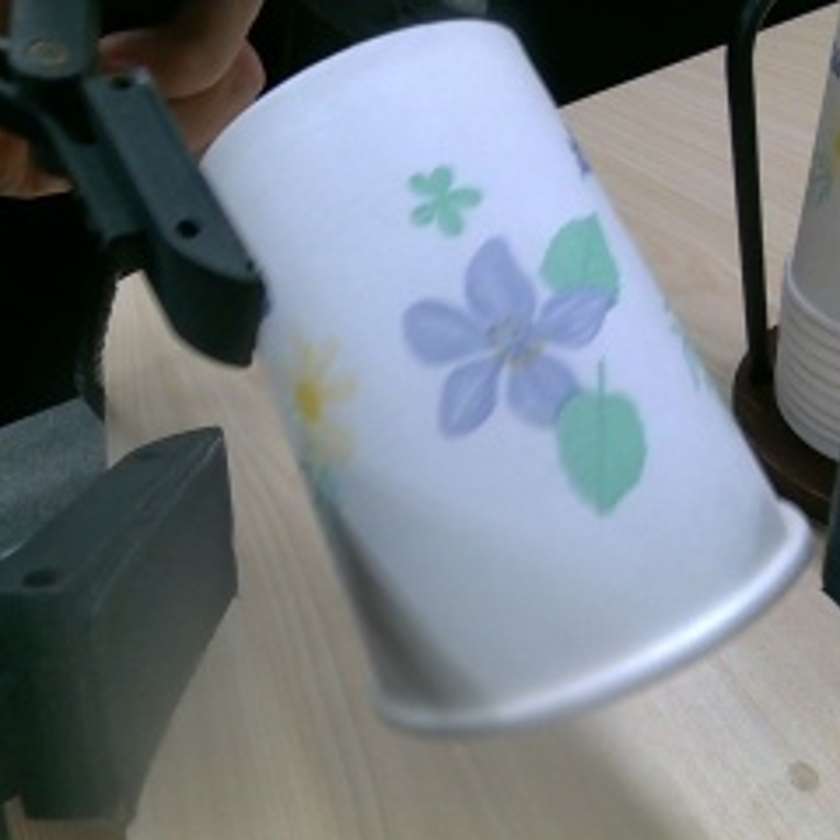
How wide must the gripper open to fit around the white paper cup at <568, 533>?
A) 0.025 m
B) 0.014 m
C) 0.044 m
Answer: C
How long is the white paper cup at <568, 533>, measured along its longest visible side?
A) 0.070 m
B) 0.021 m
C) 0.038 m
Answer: A
